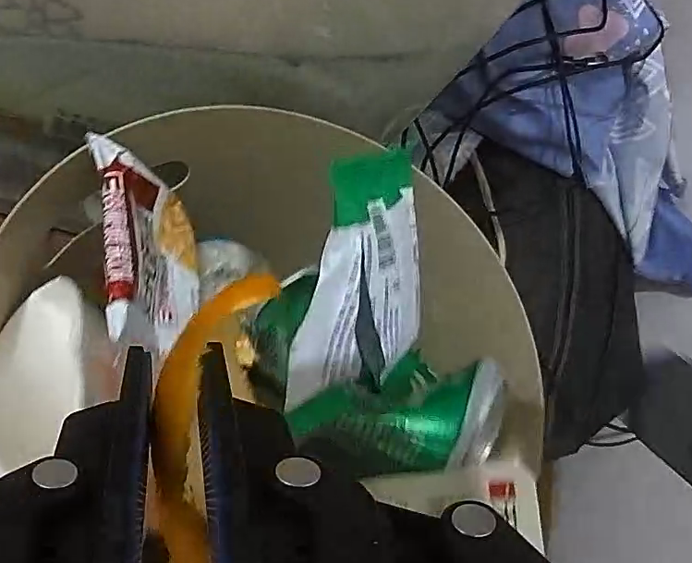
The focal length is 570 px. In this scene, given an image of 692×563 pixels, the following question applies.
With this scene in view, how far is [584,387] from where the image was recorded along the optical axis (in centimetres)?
56.7

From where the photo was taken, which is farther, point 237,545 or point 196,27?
point 196,27

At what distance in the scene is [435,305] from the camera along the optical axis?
252mm

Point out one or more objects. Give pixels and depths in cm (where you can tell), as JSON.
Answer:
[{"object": "beige bin", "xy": [4, 311], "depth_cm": 15.3}, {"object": "orange peel", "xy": [189, 348]}]

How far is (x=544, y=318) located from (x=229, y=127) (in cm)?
40.6

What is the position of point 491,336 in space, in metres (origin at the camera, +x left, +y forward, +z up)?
(-0.063, 0.238, -0.024)

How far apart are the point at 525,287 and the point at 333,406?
15.03 inches

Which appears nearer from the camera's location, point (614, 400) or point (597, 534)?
point (614, 400)

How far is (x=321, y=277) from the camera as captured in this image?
0.187 meters

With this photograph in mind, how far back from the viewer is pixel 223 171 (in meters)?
0.231

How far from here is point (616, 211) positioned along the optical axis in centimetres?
60.5

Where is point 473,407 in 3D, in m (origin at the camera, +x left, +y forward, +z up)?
(-0.044, 0.182, -0.041)

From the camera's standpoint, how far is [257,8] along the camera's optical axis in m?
0.182

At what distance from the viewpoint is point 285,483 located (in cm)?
8.1

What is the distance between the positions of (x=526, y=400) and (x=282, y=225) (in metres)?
0.135

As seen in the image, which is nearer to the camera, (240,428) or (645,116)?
(240,428)

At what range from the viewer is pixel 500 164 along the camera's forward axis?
21.18 inches

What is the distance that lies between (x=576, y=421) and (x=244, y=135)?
502 millimetres
